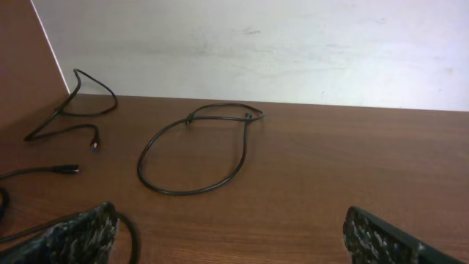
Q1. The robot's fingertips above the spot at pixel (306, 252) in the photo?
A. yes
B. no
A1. A.

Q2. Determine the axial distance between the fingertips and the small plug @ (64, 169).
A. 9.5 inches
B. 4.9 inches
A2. A.

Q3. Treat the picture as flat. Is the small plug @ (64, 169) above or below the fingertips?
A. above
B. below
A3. A.

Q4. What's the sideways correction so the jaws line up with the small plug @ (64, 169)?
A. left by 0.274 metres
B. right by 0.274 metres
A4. A.

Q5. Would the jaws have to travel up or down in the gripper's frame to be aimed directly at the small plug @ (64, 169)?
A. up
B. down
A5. B.

